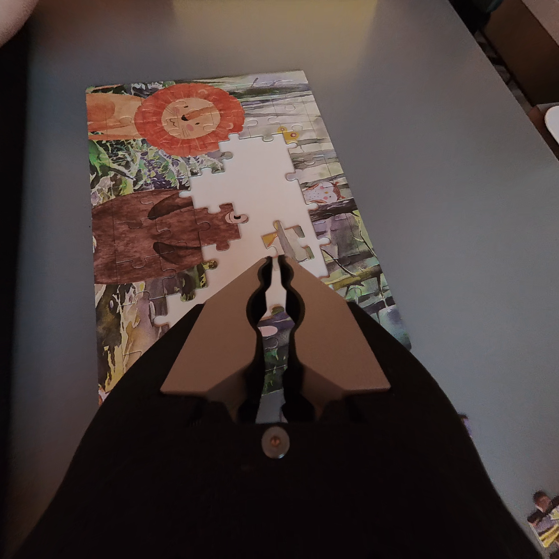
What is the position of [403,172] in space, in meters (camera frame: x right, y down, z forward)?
(0.118, -0.102, 0.225)

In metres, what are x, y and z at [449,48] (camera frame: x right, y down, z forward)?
(0.209, -0.284, 0.288)

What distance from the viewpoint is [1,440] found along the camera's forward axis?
140 millimetres

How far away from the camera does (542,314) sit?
19.2 cm

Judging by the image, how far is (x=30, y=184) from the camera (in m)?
0.190

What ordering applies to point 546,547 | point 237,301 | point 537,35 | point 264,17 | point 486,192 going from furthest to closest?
point 537,35
point 264,17
point 486,192
point 546,547
point 237,301

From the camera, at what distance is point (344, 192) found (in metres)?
0.213

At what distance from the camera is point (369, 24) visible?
0.290 m

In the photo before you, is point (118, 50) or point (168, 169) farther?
point (118, 50)

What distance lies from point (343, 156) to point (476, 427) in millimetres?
241

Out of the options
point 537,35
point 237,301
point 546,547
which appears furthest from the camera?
point 537,35

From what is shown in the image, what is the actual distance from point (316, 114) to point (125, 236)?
214 millimetres

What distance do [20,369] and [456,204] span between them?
1.188 ft

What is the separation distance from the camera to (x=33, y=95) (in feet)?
0.710

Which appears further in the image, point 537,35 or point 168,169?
point 537,35

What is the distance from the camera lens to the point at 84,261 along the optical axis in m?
0.175

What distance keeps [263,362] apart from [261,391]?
0.084 m

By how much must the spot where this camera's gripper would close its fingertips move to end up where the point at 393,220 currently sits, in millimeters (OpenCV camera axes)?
(103, -39, 55)

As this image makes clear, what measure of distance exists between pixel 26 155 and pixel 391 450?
12.31 inches

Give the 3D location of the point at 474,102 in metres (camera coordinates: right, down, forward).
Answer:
(0.218, -0.198, 0.262)

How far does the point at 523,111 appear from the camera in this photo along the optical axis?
264 mm

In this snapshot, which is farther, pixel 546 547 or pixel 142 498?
pixel 546 547

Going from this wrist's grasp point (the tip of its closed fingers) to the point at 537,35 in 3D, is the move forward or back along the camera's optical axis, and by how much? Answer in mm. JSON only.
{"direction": "forward", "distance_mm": 157}

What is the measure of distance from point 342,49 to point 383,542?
0.392m

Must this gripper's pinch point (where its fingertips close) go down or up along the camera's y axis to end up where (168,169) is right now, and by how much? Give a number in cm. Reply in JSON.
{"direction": "up", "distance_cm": 8.3}

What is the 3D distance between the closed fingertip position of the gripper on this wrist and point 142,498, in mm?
125

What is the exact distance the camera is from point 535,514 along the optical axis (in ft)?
0.490
